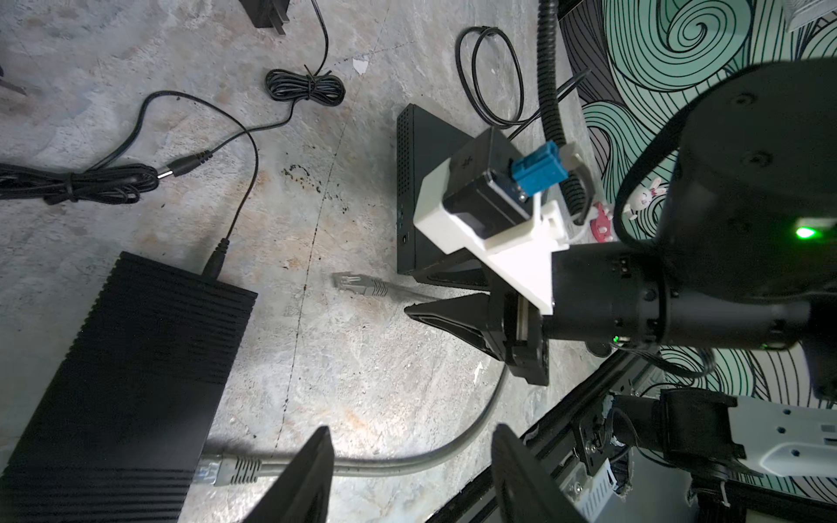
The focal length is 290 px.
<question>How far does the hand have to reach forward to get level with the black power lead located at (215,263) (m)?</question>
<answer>0.099</answer>
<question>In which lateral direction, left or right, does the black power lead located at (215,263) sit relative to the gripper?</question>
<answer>left</answer>
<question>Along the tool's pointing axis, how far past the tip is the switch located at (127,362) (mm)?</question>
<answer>48</answer>
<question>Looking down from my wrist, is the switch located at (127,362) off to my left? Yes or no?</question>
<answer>Yes</answer>
